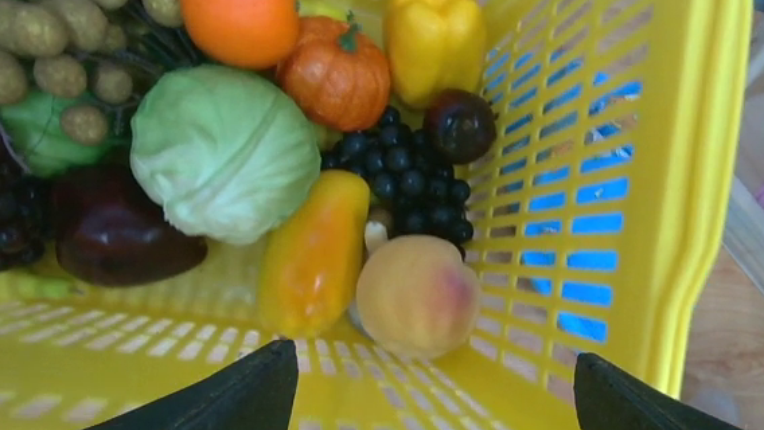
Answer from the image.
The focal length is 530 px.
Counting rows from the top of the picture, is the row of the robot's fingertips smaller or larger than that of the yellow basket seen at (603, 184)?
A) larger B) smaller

A) larger

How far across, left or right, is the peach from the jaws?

1.2 centimetres to the left

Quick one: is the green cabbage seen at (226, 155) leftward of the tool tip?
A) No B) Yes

B) Yes

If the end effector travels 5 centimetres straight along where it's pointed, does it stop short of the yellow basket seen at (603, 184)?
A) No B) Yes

B) Yes

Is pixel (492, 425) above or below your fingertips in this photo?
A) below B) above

A) below

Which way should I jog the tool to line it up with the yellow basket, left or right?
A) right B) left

A) right

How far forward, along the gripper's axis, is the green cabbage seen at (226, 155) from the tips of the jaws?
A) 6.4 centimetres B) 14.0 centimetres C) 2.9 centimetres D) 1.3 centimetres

B) 14.0 centimetres

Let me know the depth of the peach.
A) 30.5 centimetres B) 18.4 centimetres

A) 30.5 centimetres

